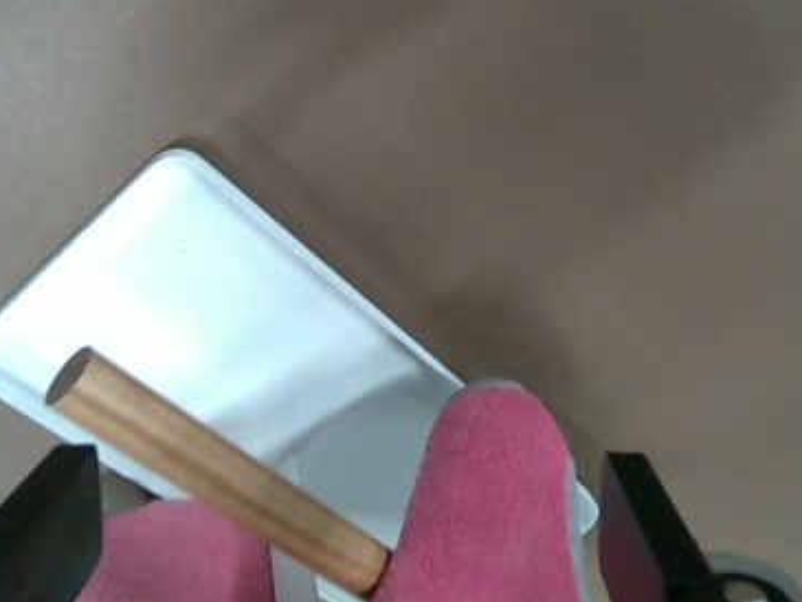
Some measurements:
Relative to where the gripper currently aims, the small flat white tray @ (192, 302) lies 0.062 m to the left and 0.009 m up.
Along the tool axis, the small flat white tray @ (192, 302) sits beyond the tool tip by 0.128 m.
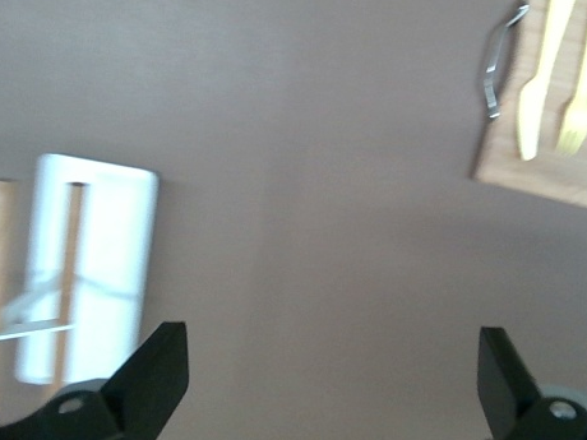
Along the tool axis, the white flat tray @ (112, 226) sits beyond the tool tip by 0.324 m.
